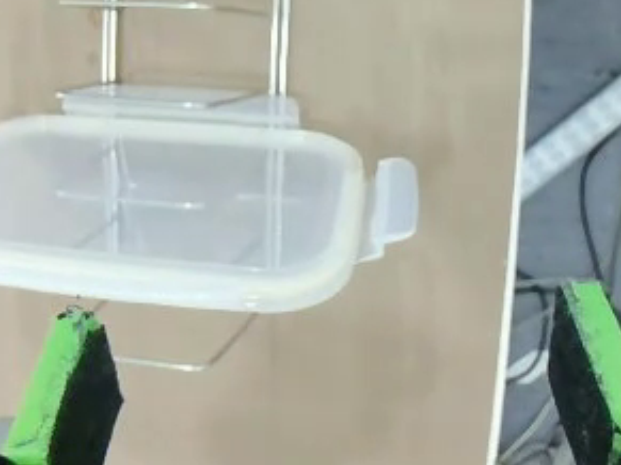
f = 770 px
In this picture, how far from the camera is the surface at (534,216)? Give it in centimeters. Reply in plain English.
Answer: Depth: 128.4 centimeters.
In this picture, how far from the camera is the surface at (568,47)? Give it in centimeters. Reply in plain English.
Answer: Depth: 120.1 centimeters.
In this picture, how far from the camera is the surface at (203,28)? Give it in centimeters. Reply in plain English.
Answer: Depth: 38.2 centimeters.
